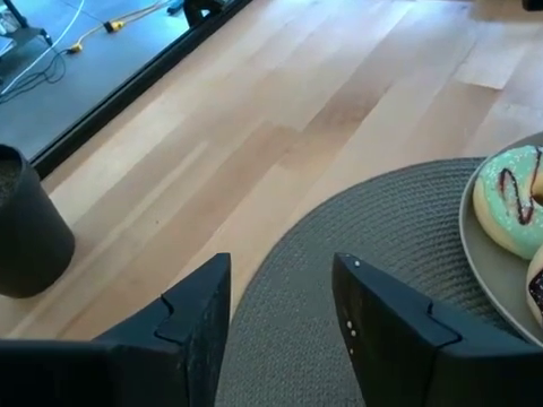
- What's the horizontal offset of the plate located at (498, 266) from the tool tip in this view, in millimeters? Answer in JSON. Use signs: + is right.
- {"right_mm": 158}
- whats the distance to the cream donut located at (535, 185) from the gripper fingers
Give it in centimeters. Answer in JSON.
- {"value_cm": 22.6}
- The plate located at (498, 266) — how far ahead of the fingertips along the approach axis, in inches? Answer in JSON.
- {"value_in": 4.4}
